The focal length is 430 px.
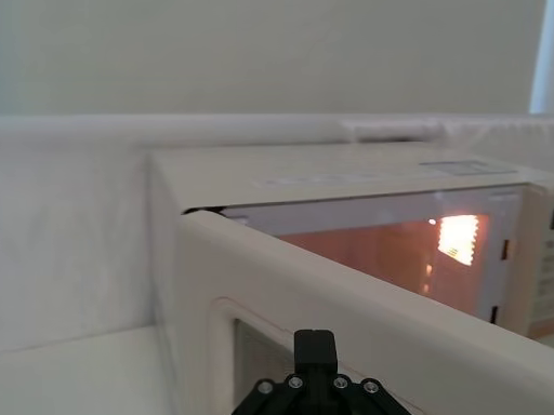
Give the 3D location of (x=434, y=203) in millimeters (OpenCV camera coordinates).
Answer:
(143, -4, 387)

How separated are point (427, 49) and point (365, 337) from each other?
0.775 m

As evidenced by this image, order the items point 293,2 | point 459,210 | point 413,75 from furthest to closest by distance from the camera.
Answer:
point 413,75 → point 293,2 → point 459,210

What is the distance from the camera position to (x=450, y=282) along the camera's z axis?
1.610 ft

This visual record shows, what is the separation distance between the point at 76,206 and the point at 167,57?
24.7 centimetres

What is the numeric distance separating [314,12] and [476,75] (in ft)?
1.413

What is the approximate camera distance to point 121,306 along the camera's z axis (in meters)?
0.601

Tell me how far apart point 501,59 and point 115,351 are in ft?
3.131

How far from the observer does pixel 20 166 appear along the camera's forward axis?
0.492 m

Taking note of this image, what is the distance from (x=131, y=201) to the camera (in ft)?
1.834

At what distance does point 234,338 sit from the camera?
28.8 centimetres

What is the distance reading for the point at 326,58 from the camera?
2.385 ft

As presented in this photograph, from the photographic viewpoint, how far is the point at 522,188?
429 millimetres

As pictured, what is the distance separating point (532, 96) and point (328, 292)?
106.1cm

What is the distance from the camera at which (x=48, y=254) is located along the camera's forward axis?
0.538 metres

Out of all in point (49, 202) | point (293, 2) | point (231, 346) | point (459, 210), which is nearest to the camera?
point (231, 346)

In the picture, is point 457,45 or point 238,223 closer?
point 238,223

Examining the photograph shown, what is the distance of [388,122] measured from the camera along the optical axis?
2.230 ft

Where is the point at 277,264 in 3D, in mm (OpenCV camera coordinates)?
(0, 30, 233)

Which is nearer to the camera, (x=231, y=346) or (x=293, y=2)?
(x=231, y=346)

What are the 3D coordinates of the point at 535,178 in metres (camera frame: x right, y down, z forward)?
(0.272, -0.030, 0.442)

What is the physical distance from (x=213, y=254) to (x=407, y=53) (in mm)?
684

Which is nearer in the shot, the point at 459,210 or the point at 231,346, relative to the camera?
the point at 231,346
